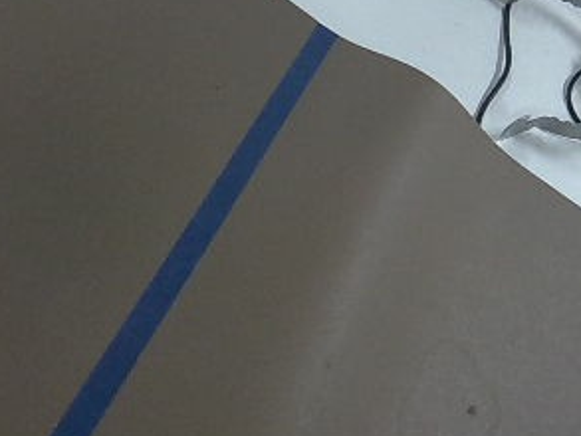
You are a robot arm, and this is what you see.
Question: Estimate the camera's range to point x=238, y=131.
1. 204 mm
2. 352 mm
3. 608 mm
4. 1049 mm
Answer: 2.

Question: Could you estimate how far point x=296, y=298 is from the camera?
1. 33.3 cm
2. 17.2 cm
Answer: 1.

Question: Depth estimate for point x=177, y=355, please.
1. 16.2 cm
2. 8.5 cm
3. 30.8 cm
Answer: 3.

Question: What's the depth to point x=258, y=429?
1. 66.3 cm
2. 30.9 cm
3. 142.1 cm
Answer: 2.

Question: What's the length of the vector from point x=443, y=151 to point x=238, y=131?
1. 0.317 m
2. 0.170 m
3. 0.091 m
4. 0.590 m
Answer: 3.

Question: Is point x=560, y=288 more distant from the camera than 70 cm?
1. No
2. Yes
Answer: 1.

